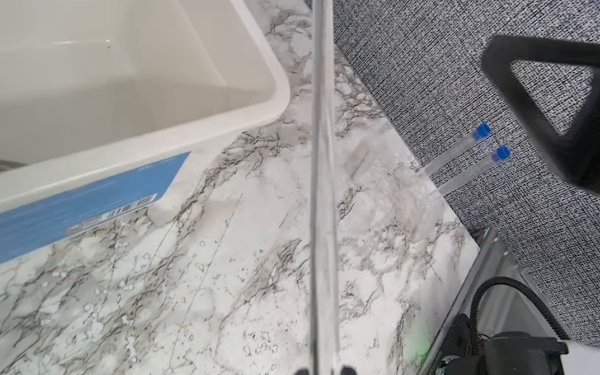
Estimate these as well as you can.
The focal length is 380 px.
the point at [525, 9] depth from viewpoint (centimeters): 51.5
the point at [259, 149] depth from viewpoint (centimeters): 47.8
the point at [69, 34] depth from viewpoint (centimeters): 40.0
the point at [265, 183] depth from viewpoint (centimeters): 46.2
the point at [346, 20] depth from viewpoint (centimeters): 70.0
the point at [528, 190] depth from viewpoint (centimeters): 62.0
